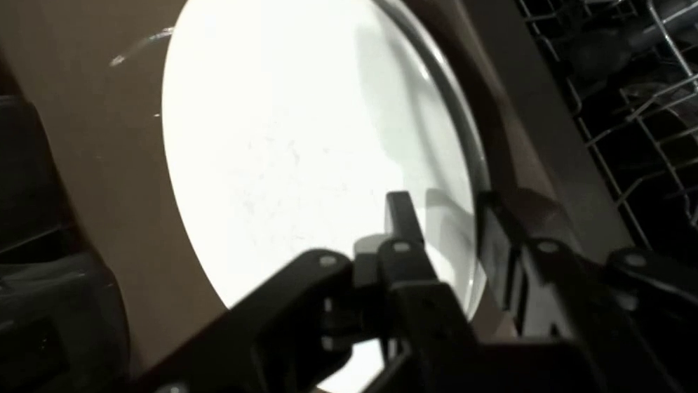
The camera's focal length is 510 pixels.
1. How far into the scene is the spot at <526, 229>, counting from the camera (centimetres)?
It's roughly 18.6 cm from the lens.
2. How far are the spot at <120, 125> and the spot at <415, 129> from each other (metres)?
Around 0.296 m, point to point.
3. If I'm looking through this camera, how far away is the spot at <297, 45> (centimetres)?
About 21.0 cm from the camera.
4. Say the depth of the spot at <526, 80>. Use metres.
The depth is 0.189 m.
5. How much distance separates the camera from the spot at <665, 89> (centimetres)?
About 40.1 cm from the camera.
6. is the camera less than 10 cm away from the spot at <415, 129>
no
